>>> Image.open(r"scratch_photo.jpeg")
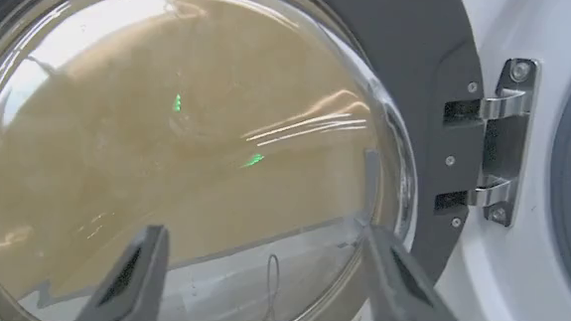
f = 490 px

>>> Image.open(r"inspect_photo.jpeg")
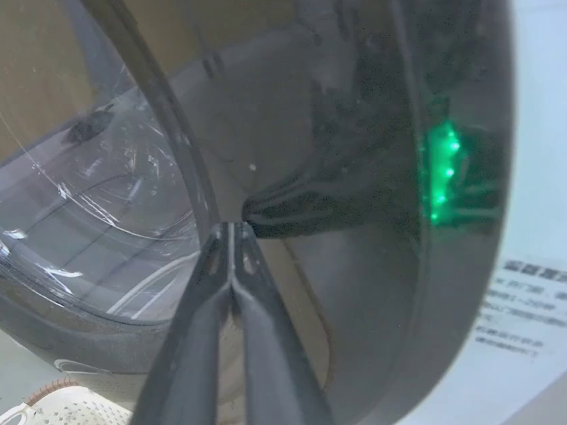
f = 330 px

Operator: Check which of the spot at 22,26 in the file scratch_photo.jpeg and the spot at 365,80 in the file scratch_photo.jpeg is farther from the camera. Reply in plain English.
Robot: The spot at 365,80 in the file scratch_photo.jpeg is further.
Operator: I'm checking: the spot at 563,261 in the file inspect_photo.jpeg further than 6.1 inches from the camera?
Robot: no
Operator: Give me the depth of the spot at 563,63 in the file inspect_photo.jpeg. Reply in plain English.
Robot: Its depth is about 3.4 inches.
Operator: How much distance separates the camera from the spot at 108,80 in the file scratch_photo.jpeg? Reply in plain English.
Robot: Estimated at 11.2 inches.
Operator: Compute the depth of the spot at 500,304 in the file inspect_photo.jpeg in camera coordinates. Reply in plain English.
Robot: The depth is 5.3 inches.
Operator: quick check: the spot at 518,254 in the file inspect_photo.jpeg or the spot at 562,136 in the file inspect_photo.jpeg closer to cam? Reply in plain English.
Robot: Looks like the spot at 562,136 in the file inspect_photo.jpeg.
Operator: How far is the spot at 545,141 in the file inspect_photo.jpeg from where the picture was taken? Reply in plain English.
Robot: 3.9 inches from the camera.
